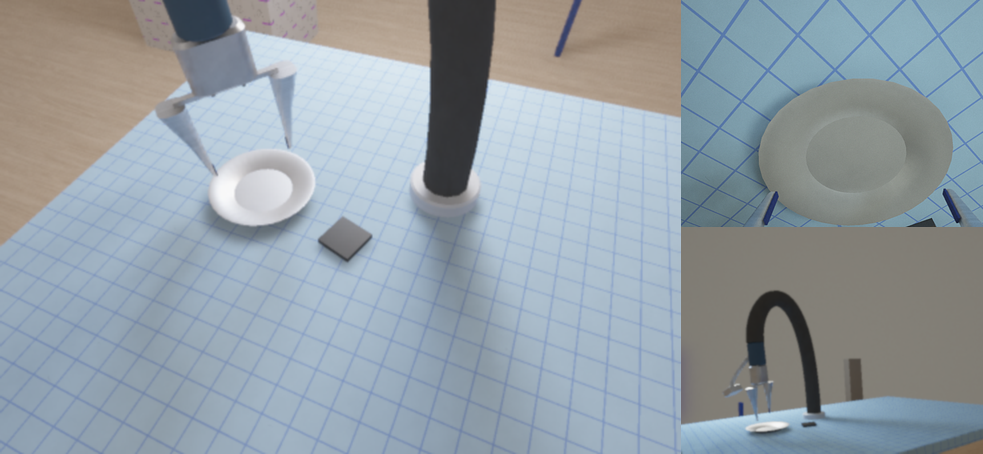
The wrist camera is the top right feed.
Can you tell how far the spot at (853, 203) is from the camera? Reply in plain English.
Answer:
Around 7.0in.
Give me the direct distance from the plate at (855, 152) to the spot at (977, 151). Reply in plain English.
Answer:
I'd say 4.0in.
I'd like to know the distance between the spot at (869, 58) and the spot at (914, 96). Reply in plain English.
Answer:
Somewhere around 1.4in.
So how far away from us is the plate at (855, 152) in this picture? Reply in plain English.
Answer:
Roughly 6.1in.
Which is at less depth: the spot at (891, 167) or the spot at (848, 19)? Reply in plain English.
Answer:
Should be the spot at (848, 19).
